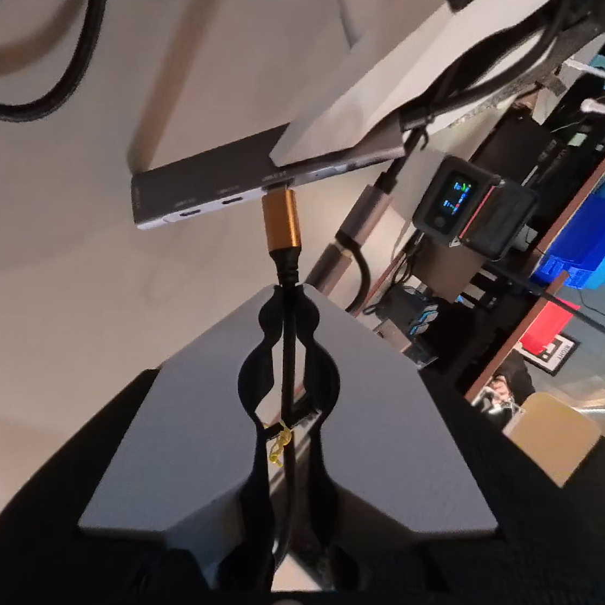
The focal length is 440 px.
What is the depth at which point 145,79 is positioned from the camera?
15.9cm

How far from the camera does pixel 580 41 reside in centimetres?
16.4

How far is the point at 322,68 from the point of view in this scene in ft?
0.749

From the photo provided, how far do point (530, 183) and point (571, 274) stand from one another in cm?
138.0

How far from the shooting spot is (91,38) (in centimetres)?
13.0

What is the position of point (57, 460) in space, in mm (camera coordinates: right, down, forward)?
(-43, 28, 74)

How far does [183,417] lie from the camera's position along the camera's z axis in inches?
3.24

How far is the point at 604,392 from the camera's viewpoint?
11.158ft

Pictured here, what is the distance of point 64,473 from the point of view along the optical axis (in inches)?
2.78

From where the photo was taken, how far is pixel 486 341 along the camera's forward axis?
164.6cm

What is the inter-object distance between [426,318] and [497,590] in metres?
0.503

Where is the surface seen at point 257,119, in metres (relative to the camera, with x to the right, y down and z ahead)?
(-0.022, -0.086, 0.212)

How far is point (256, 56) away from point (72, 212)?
3.97 inches

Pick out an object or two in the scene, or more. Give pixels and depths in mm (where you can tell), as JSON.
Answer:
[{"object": "orange plug", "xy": [281, 220], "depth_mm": 153}, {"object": "hub", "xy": [210, 183], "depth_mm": 161}, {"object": "spare looped cable", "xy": [25, 32]}]
